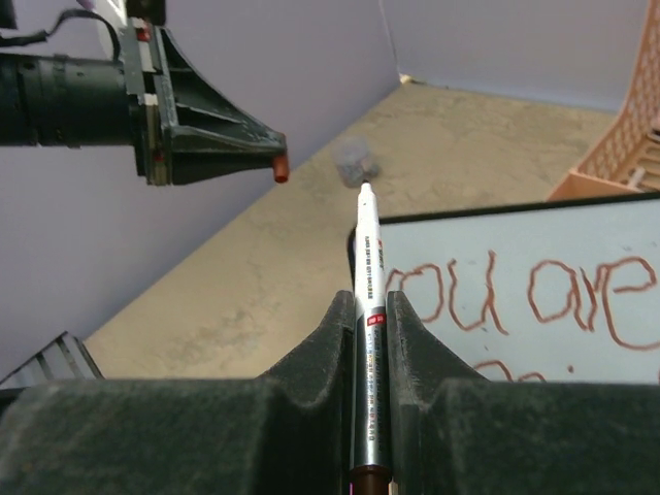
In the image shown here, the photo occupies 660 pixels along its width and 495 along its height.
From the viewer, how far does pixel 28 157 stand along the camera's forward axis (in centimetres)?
57.3

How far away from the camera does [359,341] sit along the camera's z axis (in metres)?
0.120

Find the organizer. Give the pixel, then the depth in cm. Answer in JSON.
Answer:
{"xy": [644, 103], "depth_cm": 47.7}

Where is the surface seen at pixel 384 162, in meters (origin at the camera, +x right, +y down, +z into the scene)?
(0.086, -0.133, 0.702)

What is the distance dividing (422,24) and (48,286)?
70.7 centimetres

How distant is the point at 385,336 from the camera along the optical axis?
0.400 ft

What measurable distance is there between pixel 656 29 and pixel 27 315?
822 millimetres

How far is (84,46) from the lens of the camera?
22.38 inches

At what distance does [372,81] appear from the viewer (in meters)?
0.859

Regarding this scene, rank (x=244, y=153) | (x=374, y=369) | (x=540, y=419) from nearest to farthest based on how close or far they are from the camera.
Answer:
(x=540, y=419)
(x=374, y=369)
(x=244, y=153)

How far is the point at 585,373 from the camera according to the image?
0.268m

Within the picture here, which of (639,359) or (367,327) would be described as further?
(639,359)

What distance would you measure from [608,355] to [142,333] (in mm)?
555

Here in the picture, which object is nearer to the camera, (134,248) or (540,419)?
(540,419)

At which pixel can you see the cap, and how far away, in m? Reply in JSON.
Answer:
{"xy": [283, 167], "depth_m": 0.338}

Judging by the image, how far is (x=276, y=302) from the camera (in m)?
0.569

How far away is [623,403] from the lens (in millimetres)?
31

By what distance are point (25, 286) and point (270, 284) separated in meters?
0.315

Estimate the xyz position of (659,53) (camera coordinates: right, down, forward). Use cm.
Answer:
(36.2, -21.5, 45.7)

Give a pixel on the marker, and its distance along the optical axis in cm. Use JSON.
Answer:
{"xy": [366, 258], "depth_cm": 15.7}
